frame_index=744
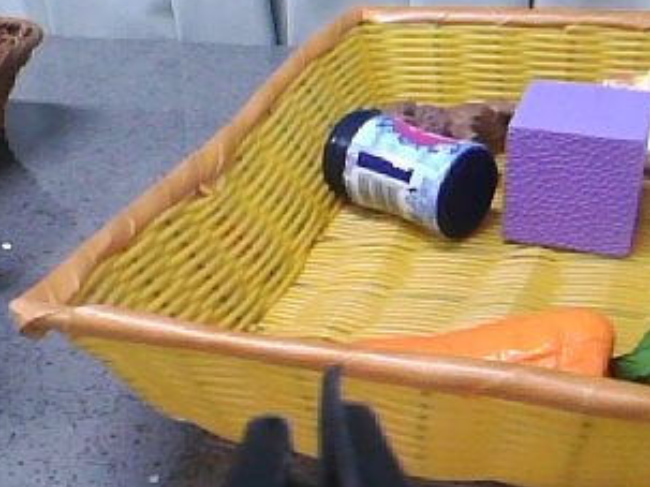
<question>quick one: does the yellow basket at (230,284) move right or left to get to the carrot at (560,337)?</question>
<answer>Right.</answer>
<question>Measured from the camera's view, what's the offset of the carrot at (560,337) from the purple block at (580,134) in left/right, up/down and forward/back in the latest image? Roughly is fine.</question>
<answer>Left by 1 in, down by 3 in and back by 4 in.</answer>
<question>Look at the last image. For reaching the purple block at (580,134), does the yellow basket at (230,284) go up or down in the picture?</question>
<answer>Up.</answer>
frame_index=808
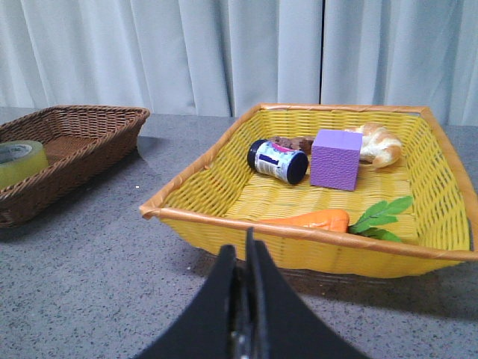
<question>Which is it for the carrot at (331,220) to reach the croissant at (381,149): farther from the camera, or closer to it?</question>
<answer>Farther.</answer>
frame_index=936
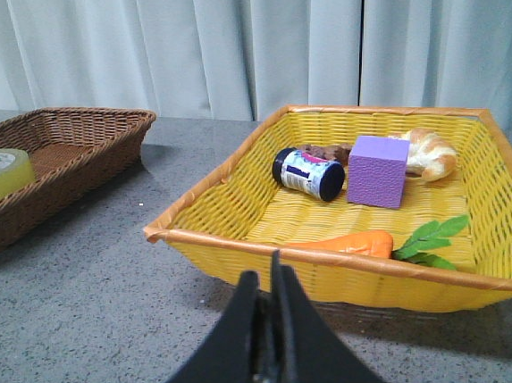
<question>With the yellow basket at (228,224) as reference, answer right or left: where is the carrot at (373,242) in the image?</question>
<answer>Right.</answer>
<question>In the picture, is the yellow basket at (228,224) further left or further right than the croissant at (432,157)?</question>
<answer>Left.</answer>
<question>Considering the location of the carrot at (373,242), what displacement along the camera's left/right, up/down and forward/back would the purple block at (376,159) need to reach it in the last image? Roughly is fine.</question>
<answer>Left by 1 in, down by 3 in and back by 4 in.</answer>
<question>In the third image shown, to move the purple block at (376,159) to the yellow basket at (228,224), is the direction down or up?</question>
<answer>Down.</answer>
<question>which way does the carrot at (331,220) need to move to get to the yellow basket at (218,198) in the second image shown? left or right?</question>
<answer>Left.</answer>
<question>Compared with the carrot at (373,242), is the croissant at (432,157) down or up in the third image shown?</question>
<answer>Up.</answer>
